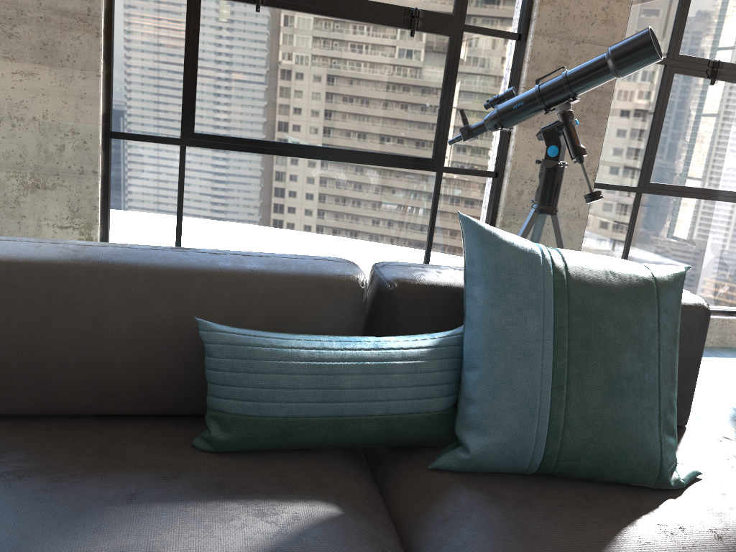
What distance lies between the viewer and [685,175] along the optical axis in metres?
3.30

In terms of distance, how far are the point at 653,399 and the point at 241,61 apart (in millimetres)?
2110

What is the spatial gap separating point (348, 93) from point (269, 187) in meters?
0.54

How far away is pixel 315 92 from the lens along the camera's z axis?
2.74 meters

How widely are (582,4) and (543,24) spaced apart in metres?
0.20

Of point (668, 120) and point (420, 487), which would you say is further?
point (668, 120)

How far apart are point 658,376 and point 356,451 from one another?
0.61 metres

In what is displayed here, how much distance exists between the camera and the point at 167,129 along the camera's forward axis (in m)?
2.64

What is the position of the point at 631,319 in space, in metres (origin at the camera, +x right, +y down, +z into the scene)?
(0.51, 0.08, 1.24)

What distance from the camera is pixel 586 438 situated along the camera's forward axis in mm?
1163

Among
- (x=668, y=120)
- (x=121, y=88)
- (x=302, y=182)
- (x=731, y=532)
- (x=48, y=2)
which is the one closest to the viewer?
(x=731, y=532)

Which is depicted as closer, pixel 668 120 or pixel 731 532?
pixel 731 532

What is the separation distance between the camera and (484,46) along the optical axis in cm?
287

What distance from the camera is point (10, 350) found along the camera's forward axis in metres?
1.17

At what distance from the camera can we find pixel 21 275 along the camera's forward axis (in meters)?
1.17

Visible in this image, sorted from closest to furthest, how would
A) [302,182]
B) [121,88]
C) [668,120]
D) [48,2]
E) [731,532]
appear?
[731,532] < [48,2] < [121,88] < [302,182] < [668,120]

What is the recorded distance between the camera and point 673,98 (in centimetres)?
316

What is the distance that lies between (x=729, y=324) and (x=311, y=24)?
9.02 ft

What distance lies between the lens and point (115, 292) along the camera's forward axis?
3.97 ft

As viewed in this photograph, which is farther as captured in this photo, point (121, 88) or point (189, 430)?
point (121, 88)

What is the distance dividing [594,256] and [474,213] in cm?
177

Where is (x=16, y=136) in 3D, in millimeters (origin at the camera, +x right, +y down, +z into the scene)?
(-1354, -538, 2454)

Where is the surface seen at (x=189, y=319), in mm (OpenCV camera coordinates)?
(-348, 85, 1240)
